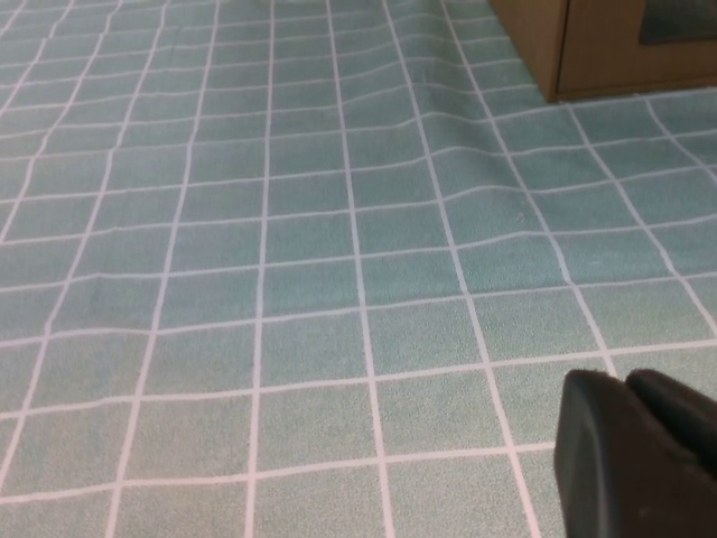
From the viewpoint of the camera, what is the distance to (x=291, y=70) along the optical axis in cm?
47.1

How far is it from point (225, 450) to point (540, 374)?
0.391ft

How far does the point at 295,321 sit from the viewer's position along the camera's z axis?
0.947 feet

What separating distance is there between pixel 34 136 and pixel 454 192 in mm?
263

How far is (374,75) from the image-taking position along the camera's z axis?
457 millimetres

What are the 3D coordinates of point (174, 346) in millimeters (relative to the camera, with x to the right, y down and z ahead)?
(-77, 29, 281)

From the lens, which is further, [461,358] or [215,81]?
[215,81]

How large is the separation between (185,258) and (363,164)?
0.114m

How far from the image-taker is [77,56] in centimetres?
51.1

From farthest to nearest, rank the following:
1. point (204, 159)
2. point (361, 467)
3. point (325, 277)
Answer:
point (204, 159) → point (325, 277) → point (361, 467)

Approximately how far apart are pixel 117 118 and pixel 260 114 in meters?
0.092

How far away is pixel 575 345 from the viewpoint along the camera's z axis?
0.268 meters

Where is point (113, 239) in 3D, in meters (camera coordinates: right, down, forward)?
(-0.123, -0.018, 0.339)

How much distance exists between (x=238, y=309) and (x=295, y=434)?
73mm

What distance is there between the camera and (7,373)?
27.5cm

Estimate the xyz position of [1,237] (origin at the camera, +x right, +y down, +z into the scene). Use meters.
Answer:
(-0.181, -0.019, 0.346)

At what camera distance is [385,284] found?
0.994ft

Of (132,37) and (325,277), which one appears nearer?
(325,277)

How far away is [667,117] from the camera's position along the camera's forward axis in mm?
393

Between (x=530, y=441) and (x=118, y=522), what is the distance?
0.140 metres

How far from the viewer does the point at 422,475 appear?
0.229 m

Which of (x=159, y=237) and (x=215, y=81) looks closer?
(x=159, y=237)

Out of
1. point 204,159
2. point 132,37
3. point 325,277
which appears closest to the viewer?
point 325,277
